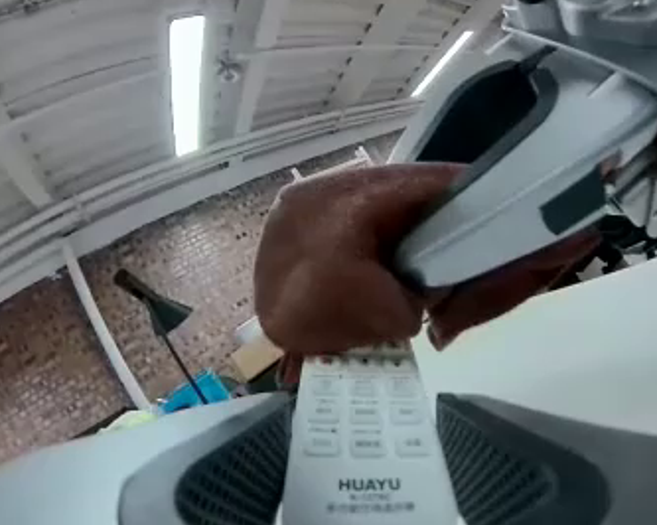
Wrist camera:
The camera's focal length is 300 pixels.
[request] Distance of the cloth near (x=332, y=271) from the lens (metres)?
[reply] 0.099 m
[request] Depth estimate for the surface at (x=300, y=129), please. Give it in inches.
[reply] 132.0 in
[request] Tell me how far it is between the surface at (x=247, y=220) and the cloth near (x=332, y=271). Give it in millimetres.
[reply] 3232 mm
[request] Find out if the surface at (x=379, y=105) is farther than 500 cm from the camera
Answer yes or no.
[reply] no
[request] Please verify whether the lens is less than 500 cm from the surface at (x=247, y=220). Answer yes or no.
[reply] yes
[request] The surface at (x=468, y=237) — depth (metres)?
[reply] 0.082 m
